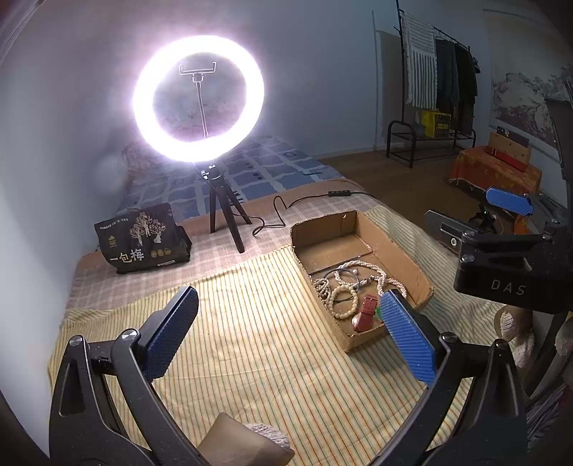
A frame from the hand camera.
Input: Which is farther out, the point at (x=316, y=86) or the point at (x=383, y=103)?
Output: The point at (x=383, y=103).
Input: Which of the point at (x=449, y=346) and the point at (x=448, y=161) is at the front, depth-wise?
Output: The point at (x=449, y=346).
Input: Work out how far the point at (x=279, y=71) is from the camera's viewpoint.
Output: 1.43 m.
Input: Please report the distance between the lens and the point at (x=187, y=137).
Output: 0.38 m.
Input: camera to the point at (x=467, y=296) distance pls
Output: 0.31 m.
